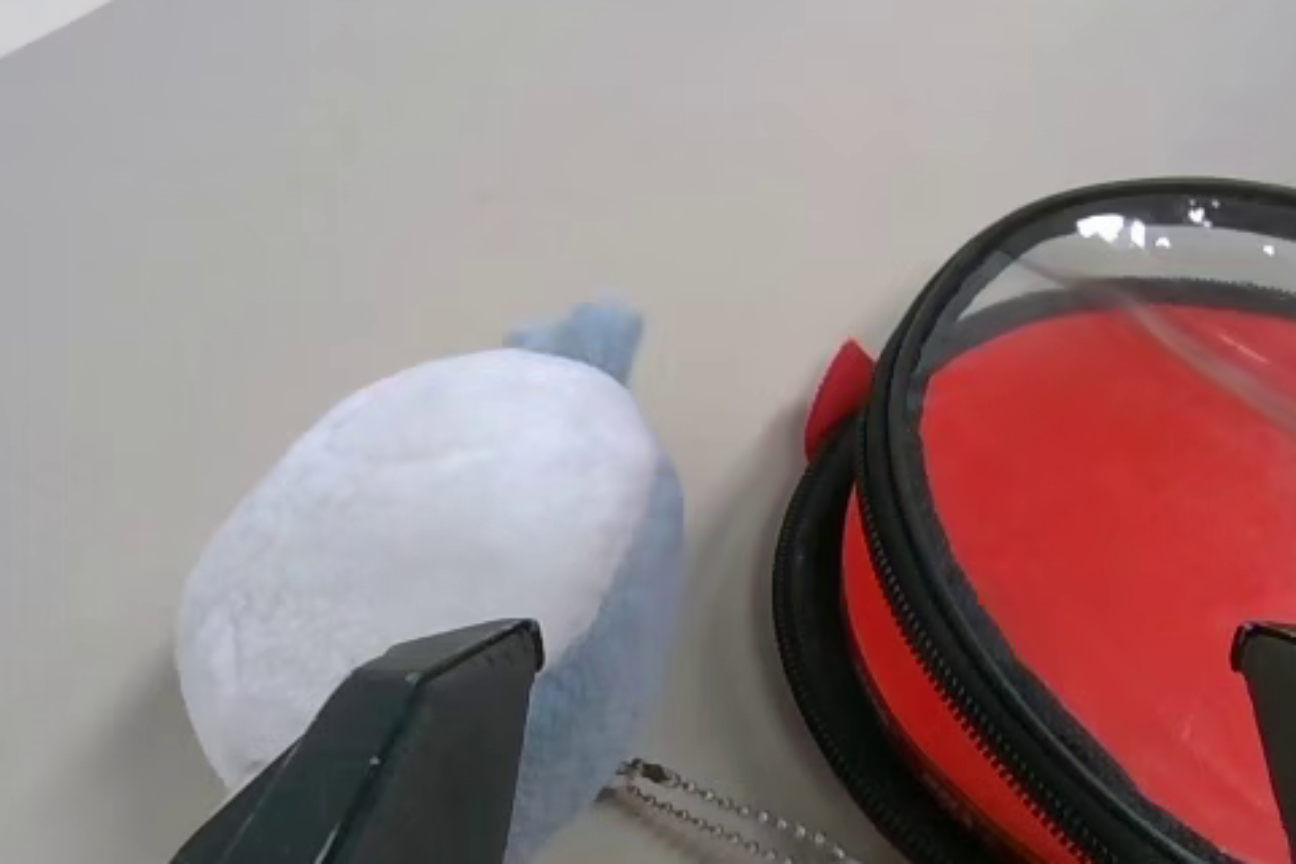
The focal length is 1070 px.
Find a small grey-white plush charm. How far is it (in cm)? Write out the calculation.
Pixel: (476, 487)
Edges: (247, 497), (673, 617)
Apparent size = √((673 − 247)² + (617 − 497)²) = 443 px
Physical size ≈ 6.0 cm
Depth = focal length × physical size / apparent size = 1070 × 6.0 / 443 = 14.5 cm
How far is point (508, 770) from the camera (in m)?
0.10
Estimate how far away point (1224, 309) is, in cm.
22.0
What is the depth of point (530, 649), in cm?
10.5
